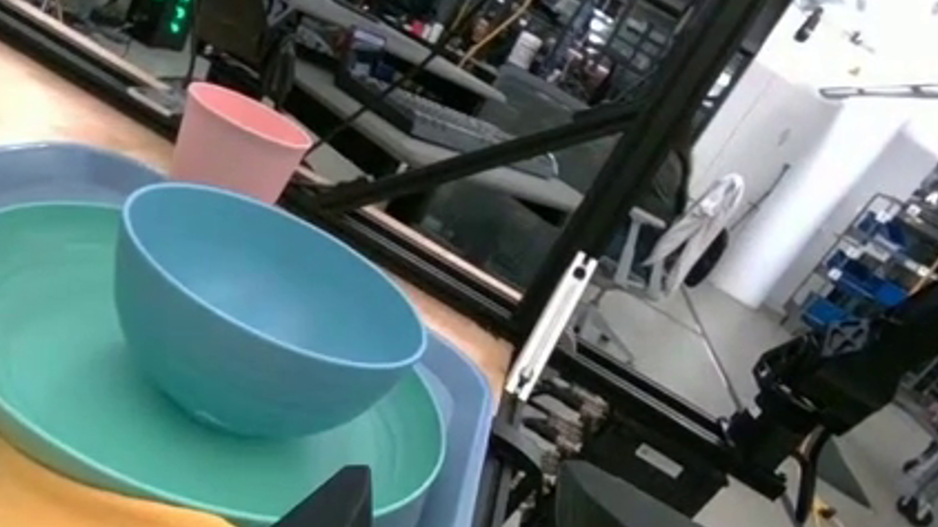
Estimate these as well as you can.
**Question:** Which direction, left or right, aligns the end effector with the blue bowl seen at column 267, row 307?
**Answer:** Left.

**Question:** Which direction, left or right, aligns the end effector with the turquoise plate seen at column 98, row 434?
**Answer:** Left.

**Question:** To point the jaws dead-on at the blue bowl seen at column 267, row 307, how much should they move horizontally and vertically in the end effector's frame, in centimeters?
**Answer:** 7.9 centimeters to the left, 5.1 centimeters down.

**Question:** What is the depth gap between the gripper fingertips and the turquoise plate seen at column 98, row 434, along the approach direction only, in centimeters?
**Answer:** 17.3 centimeters.

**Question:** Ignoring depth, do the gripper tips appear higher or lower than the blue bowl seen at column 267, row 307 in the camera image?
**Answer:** Lower.

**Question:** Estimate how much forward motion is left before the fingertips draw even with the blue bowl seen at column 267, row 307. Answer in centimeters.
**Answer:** 28.1 centimeters.

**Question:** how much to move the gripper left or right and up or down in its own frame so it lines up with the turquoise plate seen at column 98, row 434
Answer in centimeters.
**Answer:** 13.3 centimeters to the left, 7.5 centimeters down.

